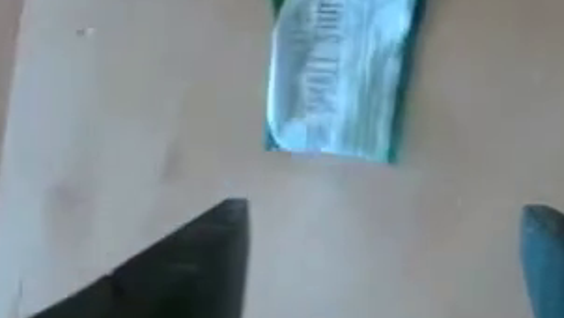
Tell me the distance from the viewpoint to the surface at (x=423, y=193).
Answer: Looking through the camera, the surface at (x=423, y=193) is about 15.4 centimetres away.
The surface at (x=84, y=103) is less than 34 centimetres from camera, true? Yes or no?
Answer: Yes.
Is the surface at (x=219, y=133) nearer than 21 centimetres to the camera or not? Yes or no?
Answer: Yes.
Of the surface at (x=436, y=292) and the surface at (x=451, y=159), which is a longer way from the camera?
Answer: Comparing the surface at (x=436, y=292) with the surface at (x=451, y=159), the object at greater depth is the surface at (x=436, y=292).
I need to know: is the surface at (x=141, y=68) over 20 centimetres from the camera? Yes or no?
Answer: No.
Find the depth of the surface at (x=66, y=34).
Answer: The distance between the camera and the surface at (x=66, y=34) comes out to 14.8 centimetres.
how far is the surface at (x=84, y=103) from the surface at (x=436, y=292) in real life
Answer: The surface at (x=436, y=292) and the surface at (x=84, y=103) sit about 10.8 centimetres from each other.
